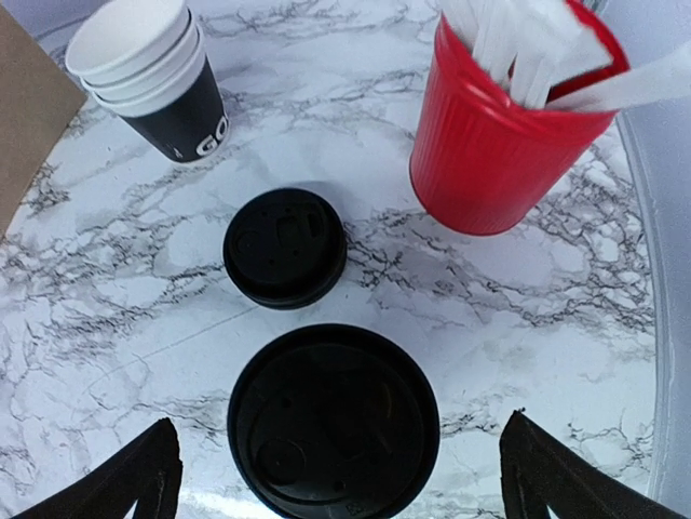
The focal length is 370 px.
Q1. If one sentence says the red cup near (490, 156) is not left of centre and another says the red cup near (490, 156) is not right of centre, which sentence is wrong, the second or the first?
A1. the second

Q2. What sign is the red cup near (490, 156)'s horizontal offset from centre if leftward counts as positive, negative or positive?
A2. negative

